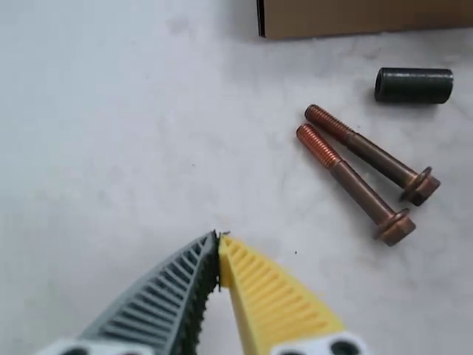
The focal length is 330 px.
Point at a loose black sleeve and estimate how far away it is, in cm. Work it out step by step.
Location: (414, 85)
Edge pixels: (413, 103), (414, 68)
Span in pixels = sqrt((414 - 413)**2 + (103 - 68)**2) = 35 px
Physical span ~ 1.8 cm
Depth = focal length * physical span / span in pixels = 330 * 1.8 / 35 = 17.0 cm
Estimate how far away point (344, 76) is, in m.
0.195
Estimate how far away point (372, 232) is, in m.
0.161
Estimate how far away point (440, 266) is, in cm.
15.3
